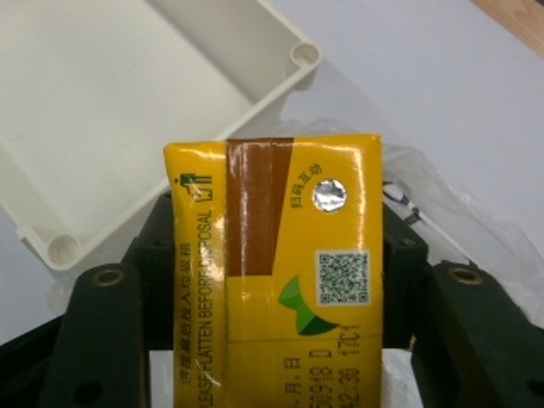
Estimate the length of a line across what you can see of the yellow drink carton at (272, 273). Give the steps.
True span ≈ 4.2 cm
Edges: (174, 277), (383, 270)
Span in pixels = √((383 - 174)² + (277 - 270)²) = 209 px
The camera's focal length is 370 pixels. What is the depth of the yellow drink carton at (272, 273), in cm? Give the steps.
Depth = focal length × true span / span in pixels = 370 × 4.2 / 209 = 7.4 cm
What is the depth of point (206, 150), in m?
0.075
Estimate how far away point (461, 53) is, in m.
0.311
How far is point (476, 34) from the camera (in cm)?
31.6
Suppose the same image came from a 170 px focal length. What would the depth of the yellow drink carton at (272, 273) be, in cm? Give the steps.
Depth = focal length × true span / span in pixels = 170 × 4.2 / 209 = 3.4 cm
